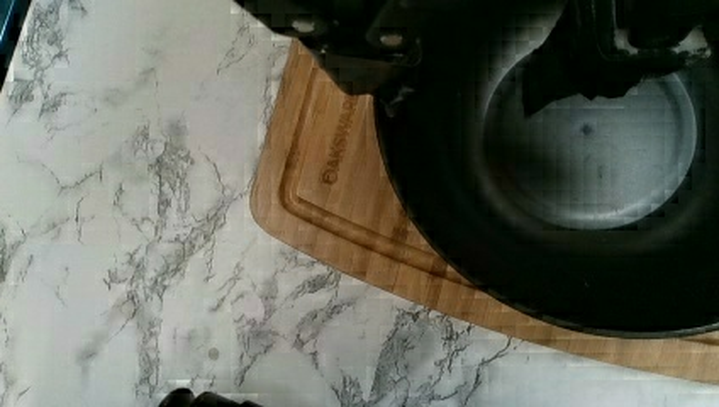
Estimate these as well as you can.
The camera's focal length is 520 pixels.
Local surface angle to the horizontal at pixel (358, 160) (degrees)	2 deg
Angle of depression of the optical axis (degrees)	74 deg
